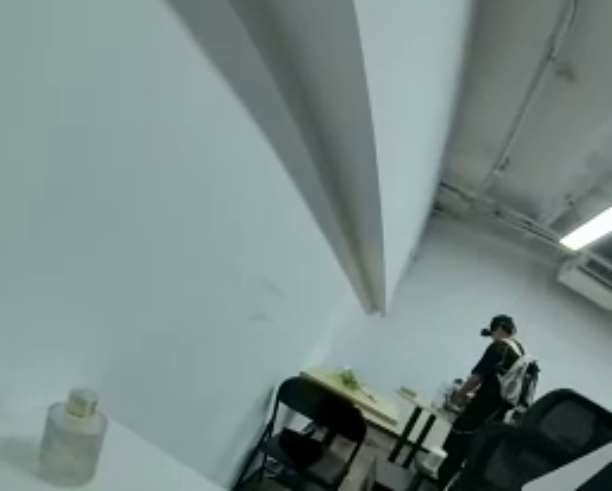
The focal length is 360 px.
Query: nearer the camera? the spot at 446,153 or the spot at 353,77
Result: spot at 353,77
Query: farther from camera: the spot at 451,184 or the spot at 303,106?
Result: spot at 451,184
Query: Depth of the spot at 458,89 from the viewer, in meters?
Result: 2.45
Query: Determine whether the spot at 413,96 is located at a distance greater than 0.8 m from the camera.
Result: Yes
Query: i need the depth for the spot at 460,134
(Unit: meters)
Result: 3.31
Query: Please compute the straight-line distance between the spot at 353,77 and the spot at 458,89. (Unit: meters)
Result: 2.06
